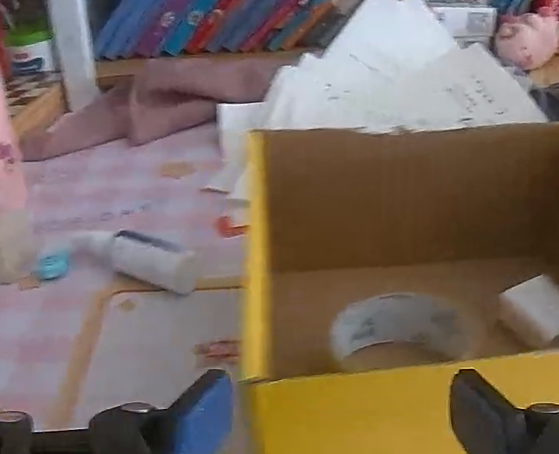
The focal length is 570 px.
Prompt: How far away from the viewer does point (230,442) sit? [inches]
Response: The z-distance from the camera to point (230,442) is 12.3 in.

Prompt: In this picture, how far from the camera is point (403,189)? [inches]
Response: The distance from the camera to point (403,189) is 15.6 in.

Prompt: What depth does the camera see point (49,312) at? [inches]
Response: Relative to the camera, point (49,312) sits at a depth of 16.3 in.

